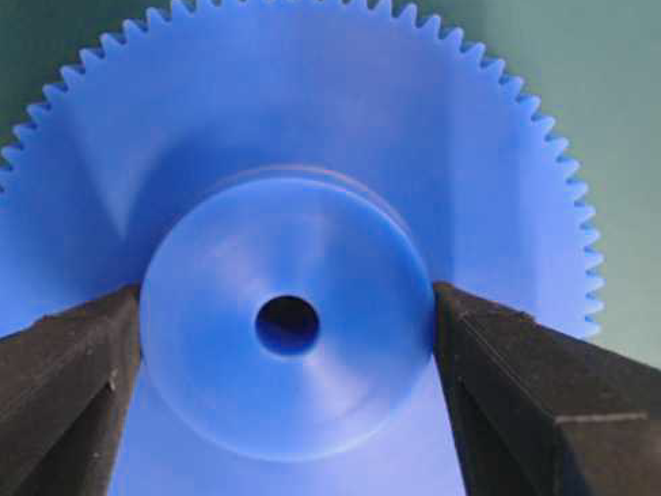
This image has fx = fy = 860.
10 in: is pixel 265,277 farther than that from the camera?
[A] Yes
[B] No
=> B
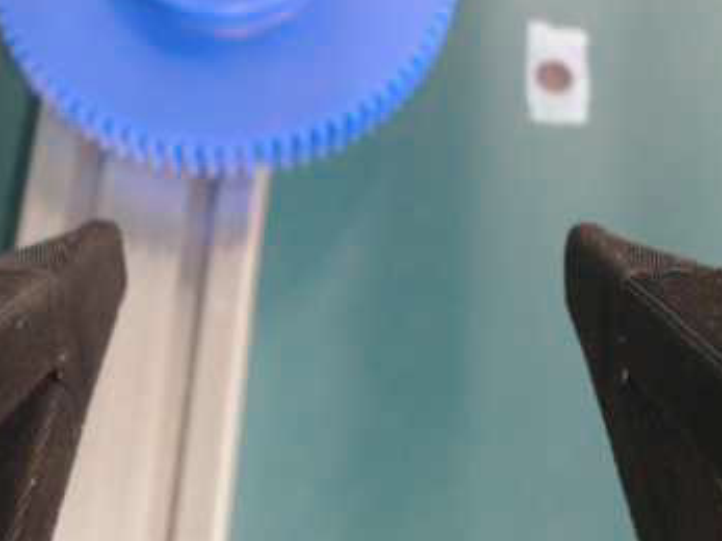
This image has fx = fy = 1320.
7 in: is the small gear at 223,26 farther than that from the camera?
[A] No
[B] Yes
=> B
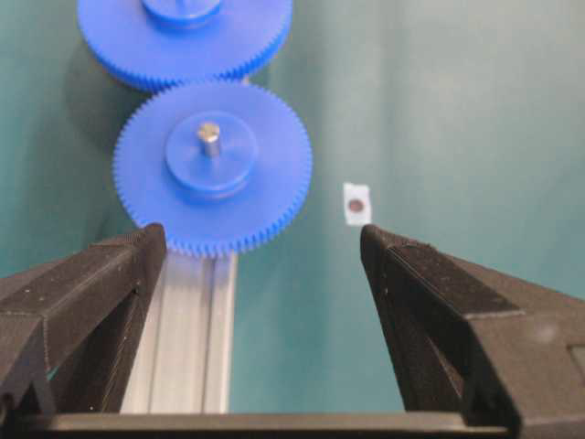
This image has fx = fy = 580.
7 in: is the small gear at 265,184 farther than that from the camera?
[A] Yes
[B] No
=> A
